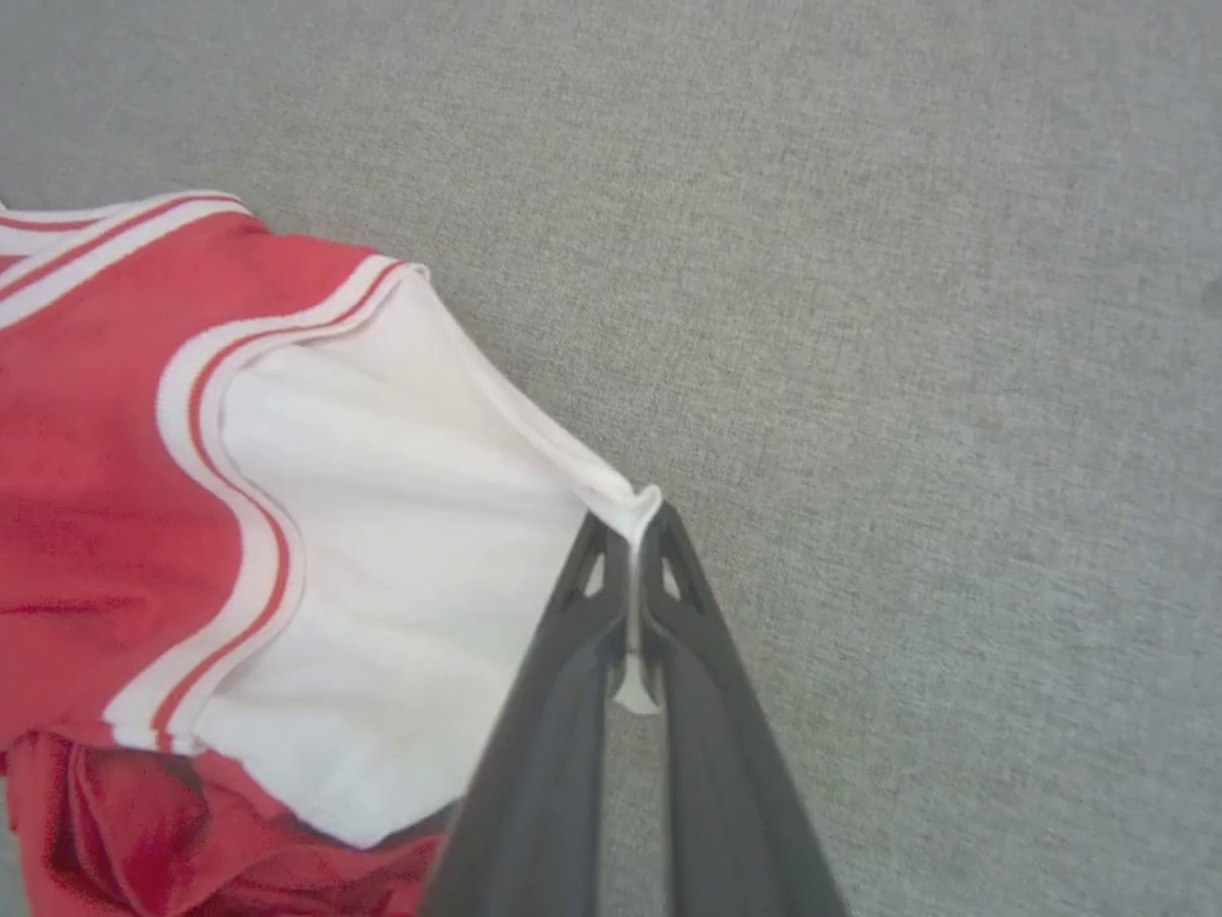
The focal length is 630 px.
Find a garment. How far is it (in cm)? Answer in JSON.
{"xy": [214, 501], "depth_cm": 15.4}
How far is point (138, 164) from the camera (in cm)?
21.6
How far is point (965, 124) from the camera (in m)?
0.185
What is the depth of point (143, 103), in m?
0.224
